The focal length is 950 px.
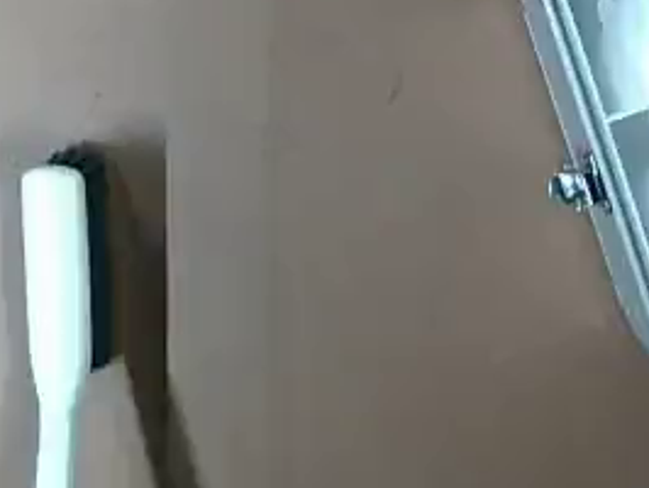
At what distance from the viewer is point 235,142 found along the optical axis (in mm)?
624

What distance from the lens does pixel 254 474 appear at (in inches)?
26.15

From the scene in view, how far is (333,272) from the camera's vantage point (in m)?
0.63

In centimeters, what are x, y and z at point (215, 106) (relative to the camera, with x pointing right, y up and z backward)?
(-6.9, 9.0, -62.1)

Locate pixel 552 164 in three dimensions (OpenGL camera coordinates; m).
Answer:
(0.149, 0.052, -0.605)

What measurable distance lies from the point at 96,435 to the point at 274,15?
1.014 feet

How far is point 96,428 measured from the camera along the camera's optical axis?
67.0 centimetres

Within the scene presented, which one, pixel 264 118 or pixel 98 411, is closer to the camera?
pixel 264 118

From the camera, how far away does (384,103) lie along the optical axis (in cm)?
60.9

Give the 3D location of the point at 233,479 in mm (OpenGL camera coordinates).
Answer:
(-61, -160, -667)

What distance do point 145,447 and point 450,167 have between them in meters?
0.28

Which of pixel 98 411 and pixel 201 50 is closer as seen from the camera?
pixel 201 50

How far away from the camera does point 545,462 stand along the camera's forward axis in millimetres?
642

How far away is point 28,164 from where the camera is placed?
641mm

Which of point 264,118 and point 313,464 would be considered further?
point 313,464

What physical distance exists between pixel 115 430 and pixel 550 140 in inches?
13.88

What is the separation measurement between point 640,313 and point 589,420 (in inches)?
4.64

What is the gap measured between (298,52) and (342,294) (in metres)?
0.16

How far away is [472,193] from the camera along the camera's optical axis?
24.17 inches

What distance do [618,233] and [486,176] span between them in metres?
0.13

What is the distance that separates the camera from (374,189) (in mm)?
620
